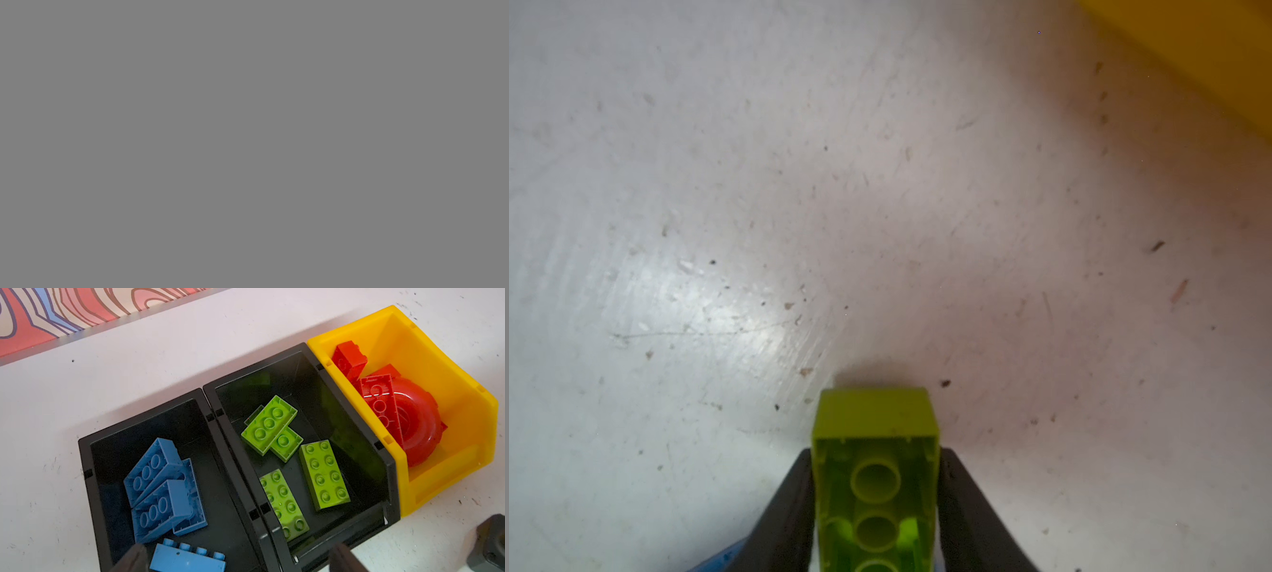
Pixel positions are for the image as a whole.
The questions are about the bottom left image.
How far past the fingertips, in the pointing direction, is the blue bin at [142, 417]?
164 mm
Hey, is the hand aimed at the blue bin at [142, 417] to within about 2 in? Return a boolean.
false
